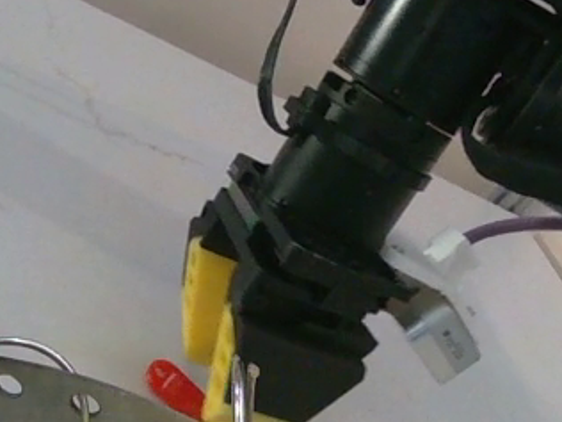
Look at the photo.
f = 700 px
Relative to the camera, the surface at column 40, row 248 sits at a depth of 36.3 cm.
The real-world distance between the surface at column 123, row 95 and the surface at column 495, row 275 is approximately 39.6 cm.
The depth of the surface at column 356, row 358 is 27.2 cm.
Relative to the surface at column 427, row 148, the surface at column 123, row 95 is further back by 28.3 cm.
